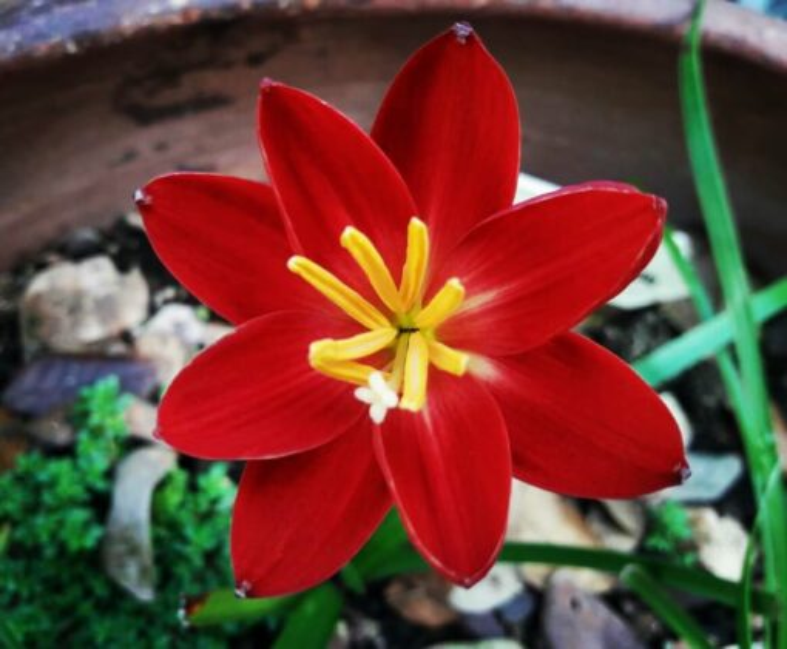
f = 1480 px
Of the rain lily blossom and the small stone at (x=135, y=520), which sits deeper in the scene?
the small stone
Of the flower center and the grass blade at (x=602, y=564), which sits deeper in the scene?
the grass blade
Of pixel (x=468, y=150) and the narrow green leaf blade at (x=233, y=608), which sits deeper in the scene?
the narrow green leaf blade at (x=233, y=608)
Of pixel (x=463, y=82) and pixel (x=526, y=28), which sits deeper in the scene?
pixel (x=526, y=28)
